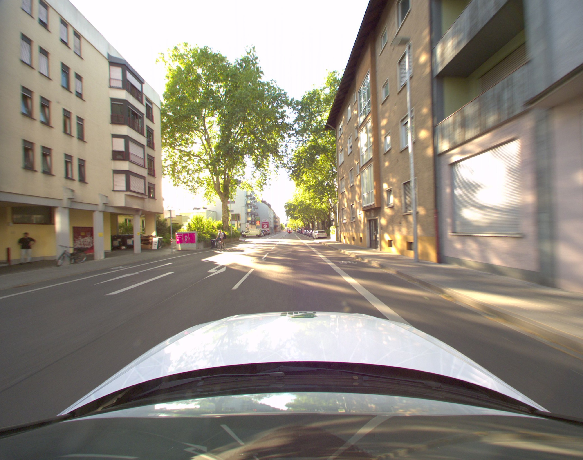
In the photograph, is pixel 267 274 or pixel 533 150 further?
pixel 267 274

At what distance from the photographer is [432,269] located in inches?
262

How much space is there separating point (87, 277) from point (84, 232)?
1161 cm

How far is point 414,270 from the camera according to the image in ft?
21.9

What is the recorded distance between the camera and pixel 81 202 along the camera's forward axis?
13700 millimetres

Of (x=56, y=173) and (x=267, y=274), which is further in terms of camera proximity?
(x=56, y=173)

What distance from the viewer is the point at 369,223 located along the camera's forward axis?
15.1 meters

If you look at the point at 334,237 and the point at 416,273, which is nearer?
the point at 416,273

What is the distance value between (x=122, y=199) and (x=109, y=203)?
77 centimetres

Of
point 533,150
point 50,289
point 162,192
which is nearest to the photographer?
point 533,150

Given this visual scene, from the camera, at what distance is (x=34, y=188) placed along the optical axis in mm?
11133

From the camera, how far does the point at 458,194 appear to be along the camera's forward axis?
720 centimetres

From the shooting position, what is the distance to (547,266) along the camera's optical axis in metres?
4.64

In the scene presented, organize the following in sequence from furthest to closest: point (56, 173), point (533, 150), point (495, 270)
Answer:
point (56, 173) > point (495, 270) > point (533, 150)

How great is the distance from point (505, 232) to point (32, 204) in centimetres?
2101

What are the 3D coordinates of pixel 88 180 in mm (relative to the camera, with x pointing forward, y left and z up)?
(14146, 13463, 3096)

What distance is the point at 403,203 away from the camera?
10.4 m

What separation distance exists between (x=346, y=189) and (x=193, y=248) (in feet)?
53.0

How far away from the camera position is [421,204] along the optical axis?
8.92 metres

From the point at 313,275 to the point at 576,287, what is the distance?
5.68m

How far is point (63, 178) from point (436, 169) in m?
19.1

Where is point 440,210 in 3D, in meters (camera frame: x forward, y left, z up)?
(7.86, -5.24, 0.64)

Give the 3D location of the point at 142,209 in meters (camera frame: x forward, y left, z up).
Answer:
(19.50, 13.71, 1.67)
